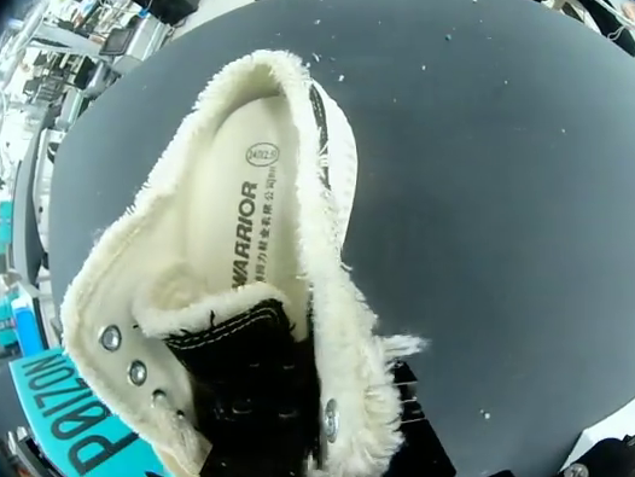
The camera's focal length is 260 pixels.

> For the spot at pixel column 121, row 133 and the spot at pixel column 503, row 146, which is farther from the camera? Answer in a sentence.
The spot at pixel column 121, row 133 is more distant.
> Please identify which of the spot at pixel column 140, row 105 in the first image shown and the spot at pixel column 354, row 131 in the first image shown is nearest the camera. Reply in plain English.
The spot at pixel column 354, row 131 in the first image shown, by the look of it.
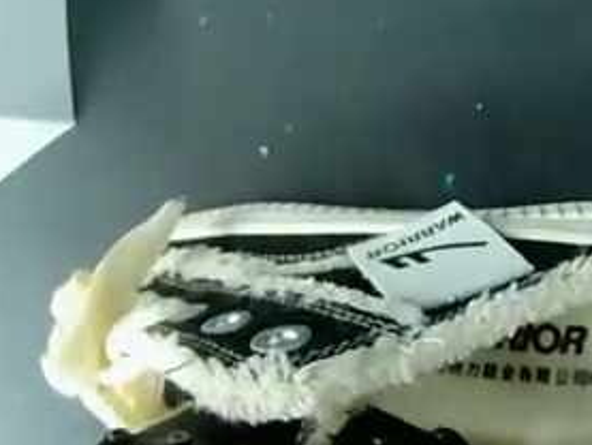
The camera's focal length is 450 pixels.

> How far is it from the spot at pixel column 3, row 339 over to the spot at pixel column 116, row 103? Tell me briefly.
Close to 9 inches.
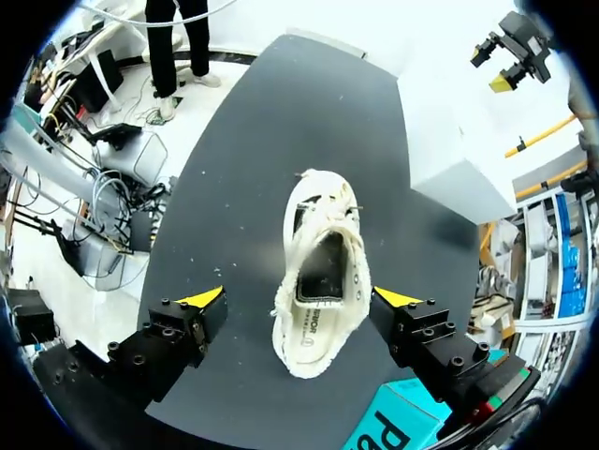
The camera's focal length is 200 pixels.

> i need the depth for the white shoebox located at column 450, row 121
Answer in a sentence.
That's 9 inches.
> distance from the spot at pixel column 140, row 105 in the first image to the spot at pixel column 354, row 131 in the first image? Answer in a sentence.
It comes to 8 inches.
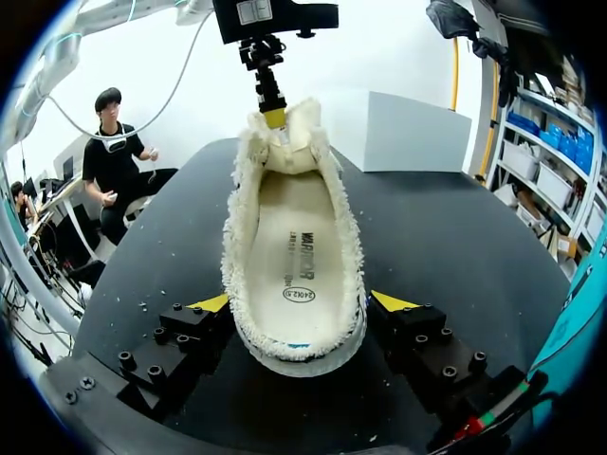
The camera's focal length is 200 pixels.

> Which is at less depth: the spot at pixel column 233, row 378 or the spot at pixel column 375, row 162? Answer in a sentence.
The spot at pixel column 233, row 378 is nearer.
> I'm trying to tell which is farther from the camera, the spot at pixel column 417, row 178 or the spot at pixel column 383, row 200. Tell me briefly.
The spot at pixel column 417, row 178, I'd say.
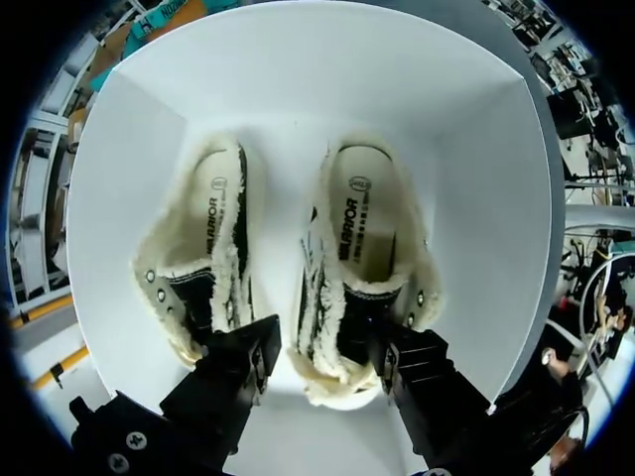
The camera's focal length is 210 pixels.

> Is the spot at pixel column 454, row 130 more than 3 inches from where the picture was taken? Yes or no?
Yes.
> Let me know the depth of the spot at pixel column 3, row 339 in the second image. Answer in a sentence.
Its depth is about 12 inches.
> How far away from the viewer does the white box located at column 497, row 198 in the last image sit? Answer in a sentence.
The camera is 4 inches from the white box located at column 497, row 198 in the last image.
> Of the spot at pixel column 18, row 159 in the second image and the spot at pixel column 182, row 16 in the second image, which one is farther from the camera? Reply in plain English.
The spot at pixel column 18, row 159 in the second image, I'd say.
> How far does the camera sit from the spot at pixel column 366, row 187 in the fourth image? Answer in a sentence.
The camera is 11 inches from the spot at pixel column 366, row 187 in the fourth image.
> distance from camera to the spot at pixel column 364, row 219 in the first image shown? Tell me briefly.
Somewhere near 5 inches.
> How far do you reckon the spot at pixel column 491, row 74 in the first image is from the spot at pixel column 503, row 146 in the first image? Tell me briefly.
Just about 2 inches.
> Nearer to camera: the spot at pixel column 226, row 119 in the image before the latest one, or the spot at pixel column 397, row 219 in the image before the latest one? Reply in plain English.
Closer: the spot at pixel column 397, row 219 in the image before the latest one
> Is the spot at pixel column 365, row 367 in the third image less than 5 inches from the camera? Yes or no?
No.
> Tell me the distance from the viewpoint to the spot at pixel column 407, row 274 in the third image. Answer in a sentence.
The spot at pixel column 407, row 274 in the third image sits about 12 inches away.
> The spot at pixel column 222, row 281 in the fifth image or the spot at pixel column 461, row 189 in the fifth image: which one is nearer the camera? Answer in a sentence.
That's the spot at pixel column 222, row 281 in the fifth image.
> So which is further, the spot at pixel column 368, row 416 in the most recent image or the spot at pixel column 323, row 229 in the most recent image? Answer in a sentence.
I'd go with the spot at pixel column 368, row 416 in the most recent image.
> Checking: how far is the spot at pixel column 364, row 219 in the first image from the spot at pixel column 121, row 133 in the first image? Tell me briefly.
9 inches or so.
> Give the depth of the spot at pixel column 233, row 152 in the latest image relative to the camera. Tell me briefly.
Maybe 6 inches.
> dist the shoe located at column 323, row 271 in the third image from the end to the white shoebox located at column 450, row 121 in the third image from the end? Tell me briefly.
Approximately 13 inches.
